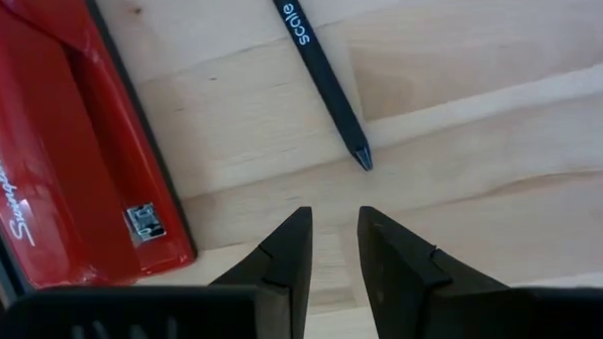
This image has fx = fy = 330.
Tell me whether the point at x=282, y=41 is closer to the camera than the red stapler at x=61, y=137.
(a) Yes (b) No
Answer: b
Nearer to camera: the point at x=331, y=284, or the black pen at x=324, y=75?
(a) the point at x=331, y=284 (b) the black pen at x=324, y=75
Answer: b
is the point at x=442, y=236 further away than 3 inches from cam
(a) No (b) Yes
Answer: b
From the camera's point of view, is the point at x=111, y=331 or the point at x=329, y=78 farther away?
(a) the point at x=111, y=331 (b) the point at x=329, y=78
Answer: b
